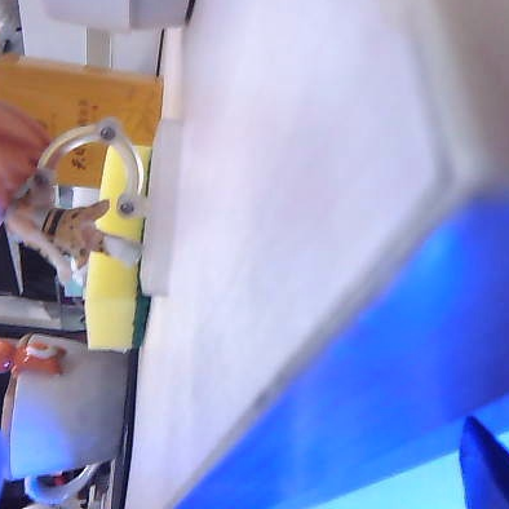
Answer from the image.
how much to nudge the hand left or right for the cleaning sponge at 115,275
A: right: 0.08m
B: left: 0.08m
B
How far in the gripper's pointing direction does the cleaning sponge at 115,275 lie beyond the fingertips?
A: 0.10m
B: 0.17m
B
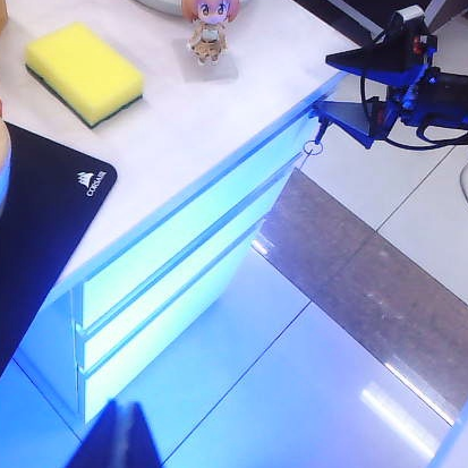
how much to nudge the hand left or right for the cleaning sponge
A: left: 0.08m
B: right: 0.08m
A
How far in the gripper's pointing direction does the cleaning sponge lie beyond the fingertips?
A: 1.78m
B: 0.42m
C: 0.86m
B
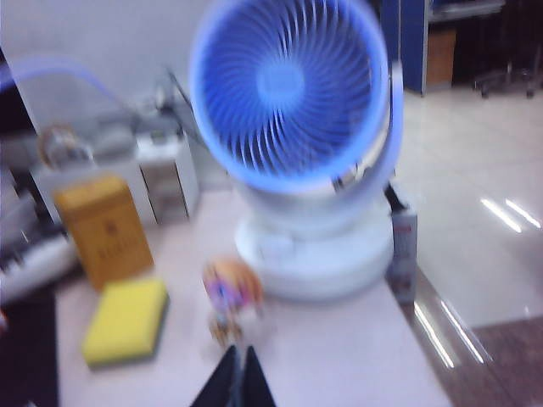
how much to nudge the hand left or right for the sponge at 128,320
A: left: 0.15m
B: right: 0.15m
A
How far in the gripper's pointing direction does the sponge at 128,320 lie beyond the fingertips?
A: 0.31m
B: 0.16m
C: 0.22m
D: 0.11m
C
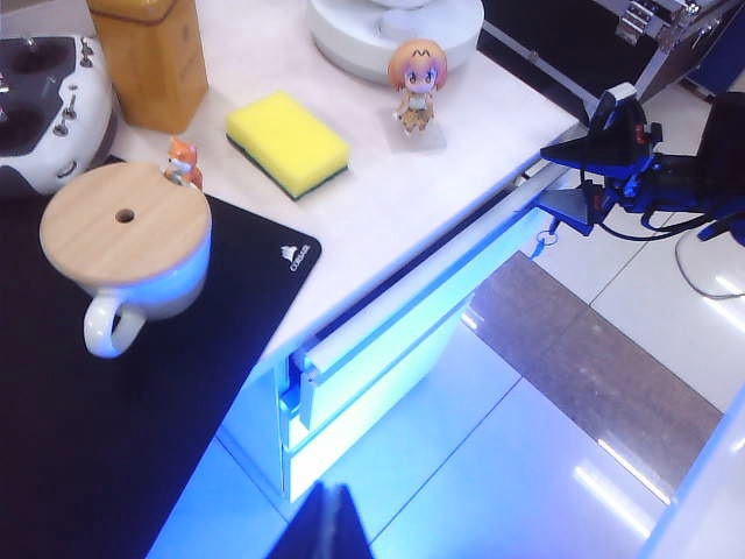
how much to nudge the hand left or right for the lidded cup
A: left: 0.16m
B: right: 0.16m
A
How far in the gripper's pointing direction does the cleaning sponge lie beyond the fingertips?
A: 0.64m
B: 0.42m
B
